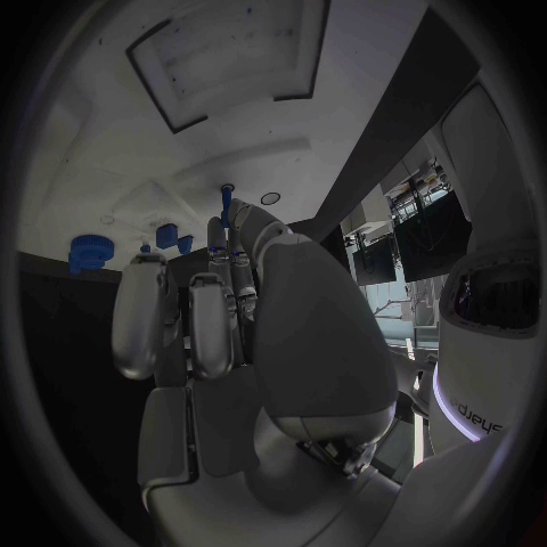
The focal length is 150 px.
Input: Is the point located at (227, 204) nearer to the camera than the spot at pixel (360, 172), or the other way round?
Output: the point located at (227, 204)
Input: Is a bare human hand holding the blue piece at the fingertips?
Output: No, the hand at the blue piece is robotic.
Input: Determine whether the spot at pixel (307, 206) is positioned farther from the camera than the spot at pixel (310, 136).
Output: yes
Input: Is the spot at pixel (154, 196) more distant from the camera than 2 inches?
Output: yes
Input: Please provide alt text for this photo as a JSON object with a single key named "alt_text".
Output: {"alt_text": "Fisheye view of a grey robotic hand holding a small blue object near a pale surface, with other blue pieces nearby."}
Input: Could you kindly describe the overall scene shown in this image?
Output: A wide-angle view shows a grey robotic hand with its fingers extended towards a pale surface, where it appears to grip a small blue piece. Several other blue pieces rest on the surface to the left. On the right are a white robotic body part with lettering on it and a background containing dark screens.
